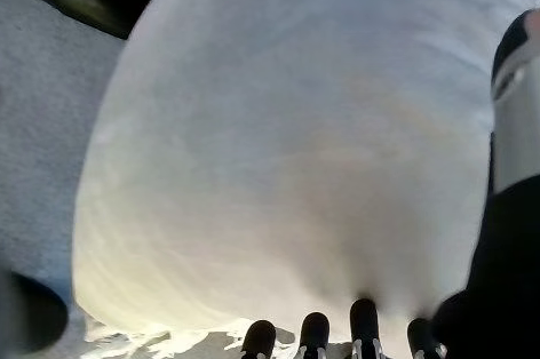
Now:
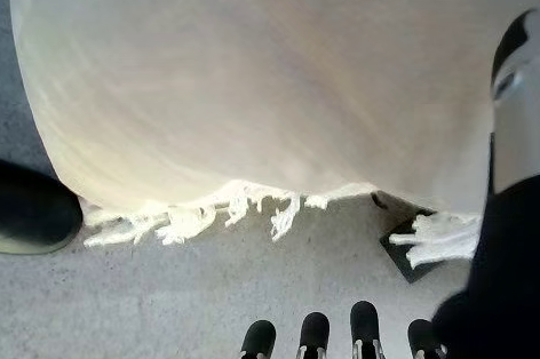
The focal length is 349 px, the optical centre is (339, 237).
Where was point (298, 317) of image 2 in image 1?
out of view
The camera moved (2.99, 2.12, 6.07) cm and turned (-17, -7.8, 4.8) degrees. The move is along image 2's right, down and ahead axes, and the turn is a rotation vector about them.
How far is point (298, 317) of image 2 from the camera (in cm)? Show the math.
Match in image 1: out of view, so can't triangulate
Depth by eye: about 38.1 cm
